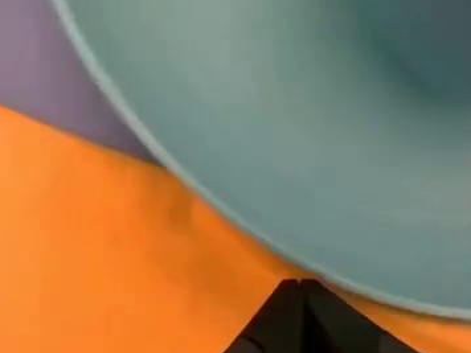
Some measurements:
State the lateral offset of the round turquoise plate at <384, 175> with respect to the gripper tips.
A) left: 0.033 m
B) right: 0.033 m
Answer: B
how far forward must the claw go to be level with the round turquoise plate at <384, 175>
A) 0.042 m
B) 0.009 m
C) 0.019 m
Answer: A
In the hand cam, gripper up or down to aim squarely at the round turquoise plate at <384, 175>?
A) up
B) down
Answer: A
